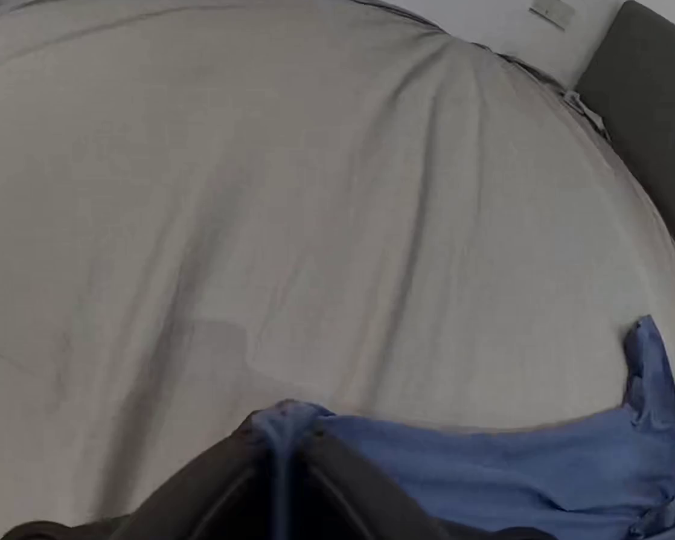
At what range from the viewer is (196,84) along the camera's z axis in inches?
14.04

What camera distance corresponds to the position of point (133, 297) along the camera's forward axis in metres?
0.203

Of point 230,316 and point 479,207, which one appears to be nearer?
point 230,316

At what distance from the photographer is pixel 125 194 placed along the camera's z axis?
24.4cm

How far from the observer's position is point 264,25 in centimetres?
52.5

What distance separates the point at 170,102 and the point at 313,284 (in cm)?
27.0

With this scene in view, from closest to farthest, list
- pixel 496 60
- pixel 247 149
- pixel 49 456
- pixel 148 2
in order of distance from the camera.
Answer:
pixel 49 456, pixel 247 149, pixel 148 2, pixel 496 60

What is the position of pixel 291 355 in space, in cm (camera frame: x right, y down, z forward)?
(-2.9, 5.6, 21.8)

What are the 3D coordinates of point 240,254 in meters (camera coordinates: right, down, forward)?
(-0.072, -0.011, 0.247)

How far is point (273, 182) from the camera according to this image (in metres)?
0.297

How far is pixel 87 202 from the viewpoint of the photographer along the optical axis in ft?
0.750

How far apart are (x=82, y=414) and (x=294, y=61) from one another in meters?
0.509

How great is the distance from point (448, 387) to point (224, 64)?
1.536 feet

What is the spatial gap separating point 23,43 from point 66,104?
339mm

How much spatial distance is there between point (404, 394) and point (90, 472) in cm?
20.7

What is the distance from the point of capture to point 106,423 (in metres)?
0.157

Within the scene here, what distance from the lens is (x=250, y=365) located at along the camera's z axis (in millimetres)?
207

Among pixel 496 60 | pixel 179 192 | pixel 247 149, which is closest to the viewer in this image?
pixel 179 192

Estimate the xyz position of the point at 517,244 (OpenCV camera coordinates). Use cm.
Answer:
(20.6, -2.8, 36.2)

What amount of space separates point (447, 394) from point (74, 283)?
0.282 meters

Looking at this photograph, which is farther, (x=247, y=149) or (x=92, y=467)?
(x=247, y=149)

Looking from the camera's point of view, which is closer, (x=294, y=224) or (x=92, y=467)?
(x=92, y=467)

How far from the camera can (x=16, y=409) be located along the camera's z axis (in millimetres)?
136
